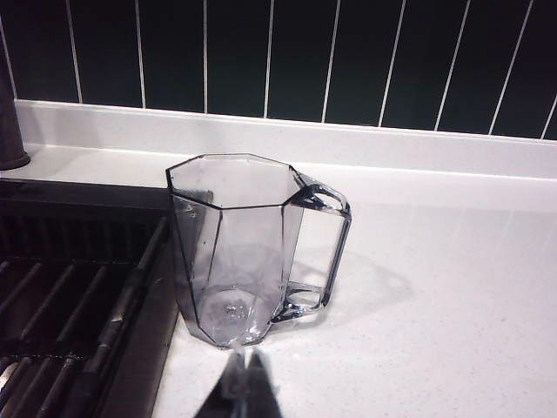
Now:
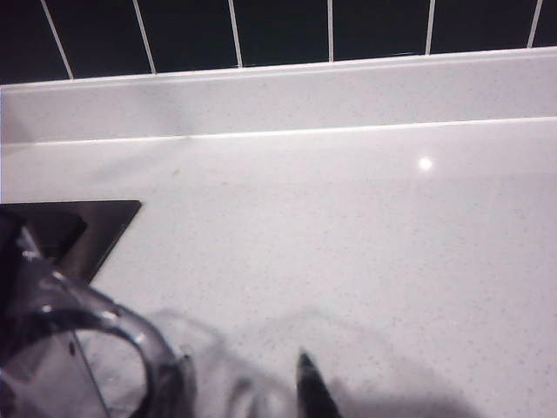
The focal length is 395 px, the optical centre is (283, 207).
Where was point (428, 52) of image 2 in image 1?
[380, 125]
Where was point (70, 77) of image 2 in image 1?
[143, 106]
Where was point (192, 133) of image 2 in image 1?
[224, 156]
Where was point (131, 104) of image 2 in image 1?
[187, 131]
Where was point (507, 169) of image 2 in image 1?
[422, 196]
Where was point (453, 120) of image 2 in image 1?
[391, 168]
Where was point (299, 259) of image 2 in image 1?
[318, 228]
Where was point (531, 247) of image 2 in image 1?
[433, 230]
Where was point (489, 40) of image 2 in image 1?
[414, 123]
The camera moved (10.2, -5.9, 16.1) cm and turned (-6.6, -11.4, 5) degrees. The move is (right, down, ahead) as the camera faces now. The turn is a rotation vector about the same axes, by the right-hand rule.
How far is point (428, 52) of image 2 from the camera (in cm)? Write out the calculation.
In image 1: (380, 125)
Lens distortion: small
Without the rotation = (380, 125) rotated by (6.6, 11.4, -5) degrees = (463, 55)
Shift in x = 463 - 428 = 35 px
Pixels from centre = 463 - 283 = 180 px
Depth = (focal length · move right - pixels from centre · move ahead) / shift = (395 · 10.2 - 180 · 16.1) / 35 = (4029 - 2898) / 35 = 1131 / 35 = 32.3 cm
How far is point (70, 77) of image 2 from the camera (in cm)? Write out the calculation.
In image 1: (143, 106)
Lens distortion: small
Without the rotation = (143, 106) rotated by (6.6, 11.4, -5) degrees = (214, 72)
Shift in x = 214 - 70 = 144 px
Pixels from centre = 214 - 283 = -69 px
Depth = (focal length · move right - pixels from centre · move ahead) / shift = (395 · 10.2 - (-69) · 16.1) / 144 = (4029 - (-1110.9)) / 144 = 5139.9 / 144 = 35.7 cm
